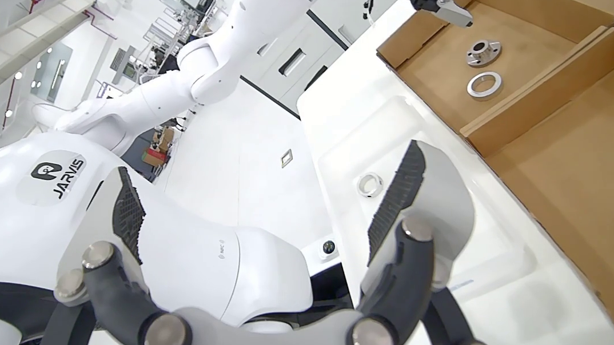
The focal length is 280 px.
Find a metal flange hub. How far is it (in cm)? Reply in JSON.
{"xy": [483, 53], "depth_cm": 45.0}
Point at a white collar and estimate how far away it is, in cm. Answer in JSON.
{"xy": [370, 183], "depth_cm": 53.6}
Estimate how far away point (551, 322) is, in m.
0.257
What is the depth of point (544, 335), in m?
0.258
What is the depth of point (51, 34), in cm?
480.2
